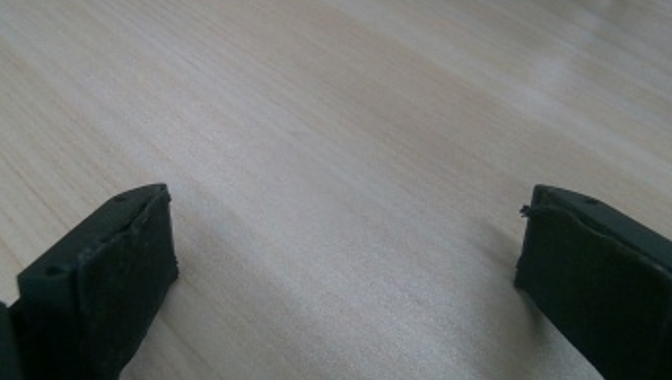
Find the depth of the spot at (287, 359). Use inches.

3.7 in

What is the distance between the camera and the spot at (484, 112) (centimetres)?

12.8 cm

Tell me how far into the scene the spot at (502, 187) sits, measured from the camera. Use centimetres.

11.7 cm

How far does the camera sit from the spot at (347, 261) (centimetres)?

10.5 cm

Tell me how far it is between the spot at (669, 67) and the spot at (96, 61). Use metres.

0.180 m

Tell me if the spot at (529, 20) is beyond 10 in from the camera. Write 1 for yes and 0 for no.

0

